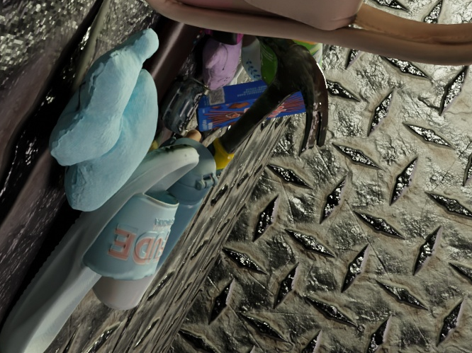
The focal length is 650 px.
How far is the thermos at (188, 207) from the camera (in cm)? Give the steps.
Opposite edges: (200, 134), (105, 305)
Actual size parallel to the image plane ≈ 21.1 cm
Size in the image = √((200 − 105)² + (305 − 134)²) = 196 px
Depth = focal length × actual size / size in the image = 650 × 21.1 / 196 = 70.0 cm
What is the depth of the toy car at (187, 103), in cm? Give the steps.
Opposite edges: (195, 78), (169, 131)
Actual size parallel to the image plane ≈ 6.0 cm
Size in the image = √((195 − 169)² + (131 − 78)²) = 59 px
Depth = focal length × actual size / size in the image = 650 × 6.0 / 59 = 66.1 cm
